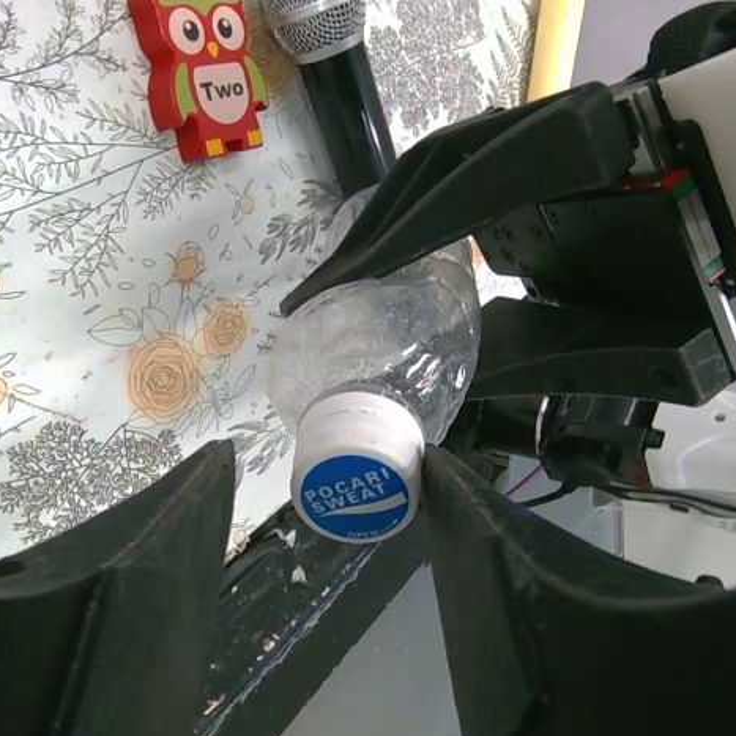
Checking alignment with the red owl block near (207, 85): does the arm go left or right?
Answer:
left
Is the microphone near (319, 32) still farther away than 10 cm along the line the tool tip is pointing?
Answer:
yes
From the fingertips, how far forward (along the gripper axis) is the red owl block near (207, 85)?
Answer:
0.189 m
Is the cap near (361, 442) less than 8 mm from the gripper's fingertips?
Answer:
no
